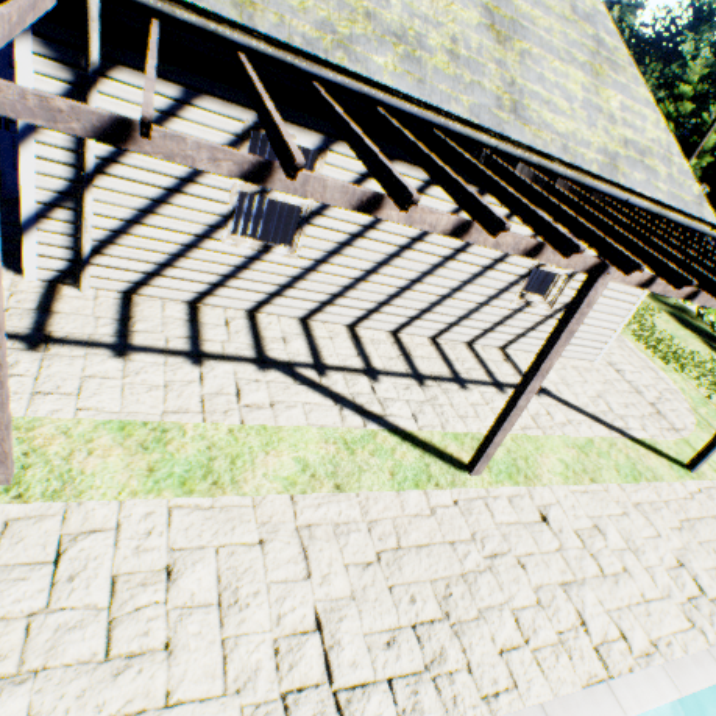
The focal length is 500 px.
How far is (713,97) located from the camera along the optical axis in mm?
37937

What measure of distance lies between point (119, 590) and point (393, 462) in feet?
10.1

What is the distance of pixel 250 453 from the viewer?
5.40 metres

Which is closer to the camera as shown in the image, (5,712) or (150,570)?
(5,712)

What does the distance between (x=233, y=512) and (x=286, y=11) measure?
519 centimetres

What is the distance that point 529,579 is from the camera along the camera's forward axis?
200 inches

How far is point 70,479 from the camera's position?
454cm

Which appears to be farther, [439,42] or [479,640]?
[439,42]

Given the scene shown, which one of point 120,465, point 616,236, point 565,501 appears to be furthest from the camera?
point 565,501

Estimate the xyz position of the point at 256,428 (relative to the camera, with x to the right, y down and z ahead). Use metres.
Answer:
(-1.10, 0.81, 5.73)

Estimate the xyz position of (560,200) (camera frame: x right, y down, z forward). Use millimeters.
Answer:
(2682, -2053, 6399)

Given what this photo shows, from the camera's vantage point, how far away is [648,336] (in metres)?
13.4

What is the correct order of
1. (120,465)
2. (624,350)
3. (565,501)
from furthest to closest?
(624,350) → (565,501) → (120,465)

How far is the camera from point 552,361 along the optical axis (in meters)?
5.24

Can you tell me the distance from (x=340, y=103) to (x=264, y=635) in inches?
226

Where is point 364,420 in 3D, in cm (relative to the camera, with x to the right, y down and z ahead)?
(11, 82, 642)

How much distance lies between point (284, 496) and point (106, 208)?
4042 mm

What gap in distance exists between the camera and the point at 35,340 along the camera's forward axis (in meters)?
5.79

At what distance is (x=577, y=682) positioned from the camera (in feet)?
14.0

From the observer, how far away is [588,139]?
750cm

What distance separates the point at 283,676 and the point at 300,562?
968mm

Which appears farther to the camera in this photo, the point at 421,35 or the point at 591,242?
the point at 421,35

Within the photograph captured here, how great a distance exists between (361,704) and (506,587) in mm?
1985
